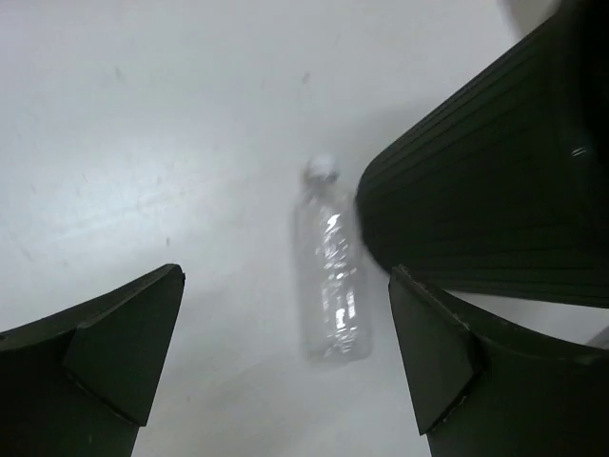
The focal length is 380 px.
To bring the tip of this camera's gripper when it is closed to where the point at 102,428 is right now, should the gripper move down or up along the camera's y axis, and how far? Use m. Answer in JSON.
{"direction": "down", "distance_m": 0.032}

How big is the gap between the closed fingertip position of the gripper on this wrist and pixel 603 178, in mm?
159

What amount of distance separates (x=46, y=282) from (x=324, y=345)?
0.27 meters

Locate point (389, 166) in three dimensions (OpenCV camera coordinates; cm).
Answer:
(8.8, -6.3, 35.5)

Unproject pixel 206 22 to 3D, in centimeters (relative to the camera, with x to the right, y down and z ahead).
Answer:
(-10.4, -23.8, 42.1)

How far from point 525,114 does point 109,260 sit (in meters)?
0.35

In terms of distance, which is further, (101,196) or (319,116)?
(319,116)

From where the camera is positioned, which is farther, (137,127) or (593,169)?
(137,127)

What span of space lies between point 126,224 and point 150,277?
0.864 ft

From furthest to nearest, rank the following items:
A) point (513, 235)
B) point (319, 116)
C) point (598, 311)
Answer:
point (598, 311)
point (319, 116)
point (513, 235)

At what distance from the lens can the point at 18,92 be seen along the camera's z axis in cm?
34.6

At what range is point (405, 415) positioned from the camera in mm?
432

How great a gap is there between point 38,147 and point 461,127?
36.6 cm

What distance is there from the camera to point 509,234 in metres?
0.23

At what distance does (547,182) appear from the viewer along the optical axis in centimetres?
19.7

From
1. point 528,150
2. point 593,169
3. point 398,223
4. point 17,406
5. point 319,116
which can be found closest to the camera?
point 17,406

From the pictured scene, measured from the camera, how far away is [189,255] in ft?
1.24

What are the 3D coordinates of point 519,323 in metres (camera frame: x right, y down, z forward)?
(0.307, 0.126, 0.512)

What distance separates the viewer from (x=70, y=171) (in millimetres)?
353

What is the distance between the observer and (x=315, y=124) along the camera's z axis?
451 mm

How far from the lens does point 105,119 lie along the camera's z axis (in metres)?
0.37

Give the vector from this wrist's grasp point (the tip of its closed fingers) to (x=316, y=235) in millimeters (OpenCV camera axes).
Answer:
(26, -13, 251)

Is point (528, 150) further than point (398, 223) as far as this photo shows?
No

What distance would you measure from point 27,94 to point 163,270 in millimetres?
327

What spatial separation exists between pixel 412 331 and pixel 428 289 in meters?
0.01

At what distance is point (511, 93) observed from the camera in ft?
0.69

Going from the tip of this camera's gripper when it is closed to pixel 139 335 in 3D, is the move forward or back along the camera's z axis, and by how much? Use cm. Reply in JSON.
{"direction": "back", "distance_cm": 3.7}
